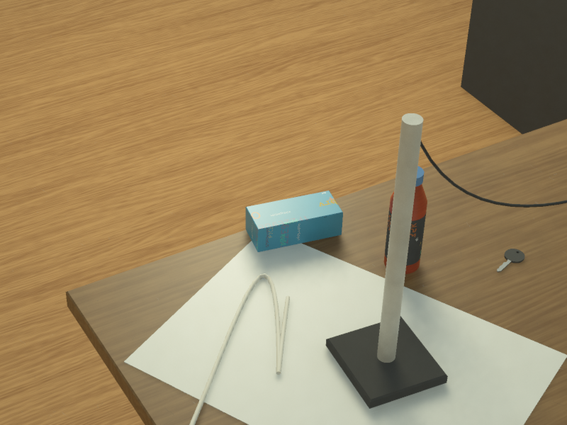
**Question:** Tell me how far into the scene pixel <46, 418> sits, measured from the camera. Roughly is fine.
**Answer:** Pixel <46, 418> sits about 8 ft away.

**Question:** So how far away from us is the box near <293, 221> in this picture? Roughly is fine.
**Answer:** The box near <293, 221> sits about 5 ft away.

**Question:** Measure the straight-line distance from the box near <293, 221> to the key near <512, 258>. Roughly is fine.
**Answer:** About 1 ft.

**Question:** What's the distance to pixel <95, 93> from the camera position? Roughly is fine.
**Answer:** About 12 ft.

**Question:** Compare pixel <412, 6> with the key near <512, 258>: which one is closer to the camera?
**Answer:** The key near <512, 258> is closer to the camera.

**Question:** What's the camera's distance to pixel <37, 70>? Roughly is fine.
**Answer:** 12 ft from the camera.

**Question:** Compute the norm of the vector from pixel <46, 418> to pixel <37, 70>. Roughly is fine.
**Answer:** It comes to 5 ft.

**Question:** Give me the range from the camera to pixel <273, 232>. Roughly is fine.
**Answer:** Roughly 5 ft from the viewpoint.

